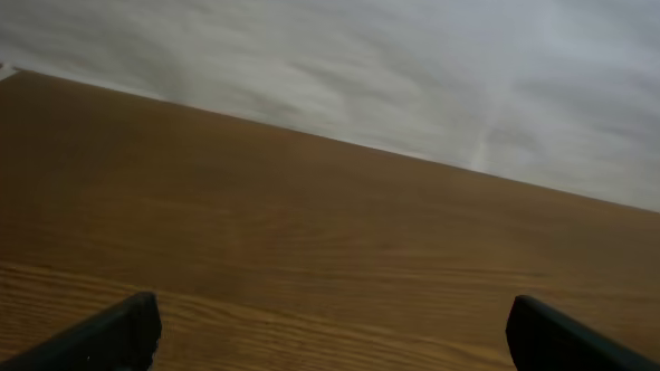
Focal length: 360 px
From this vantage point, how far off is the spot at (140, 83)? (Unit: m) 0.616m
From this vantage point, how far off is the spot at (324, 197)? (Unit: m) 0.477m
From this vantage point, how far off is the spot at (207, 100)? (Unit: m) 0.625m
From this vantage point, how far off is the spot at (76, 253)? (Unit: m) 0.312m
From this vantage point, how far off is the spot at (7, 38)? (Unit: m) 0.592m
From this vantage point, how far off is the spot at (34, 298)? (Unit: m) 0.267m
